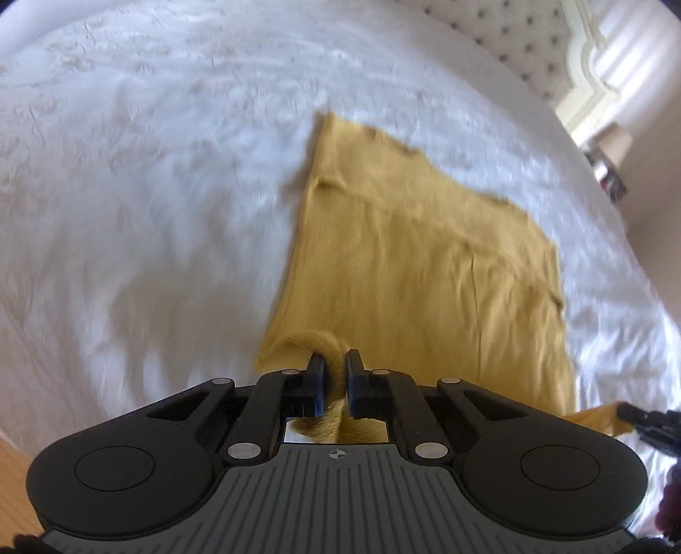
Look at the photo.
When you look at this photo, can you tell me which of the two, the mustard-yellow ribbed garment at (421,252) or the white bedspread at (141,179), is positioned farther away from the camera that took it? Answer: the mustard-yellow ribbed garment
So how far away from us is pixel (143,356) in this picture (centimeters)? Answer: 17.1cm
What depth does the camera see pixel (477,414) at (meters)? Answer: 0.072m
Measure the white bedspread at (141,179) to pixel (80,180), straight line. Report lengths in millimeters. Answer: 58mm
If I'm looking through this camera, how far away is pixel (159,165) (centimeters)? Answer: 24.1cm
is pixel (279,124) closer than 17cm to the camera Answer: no
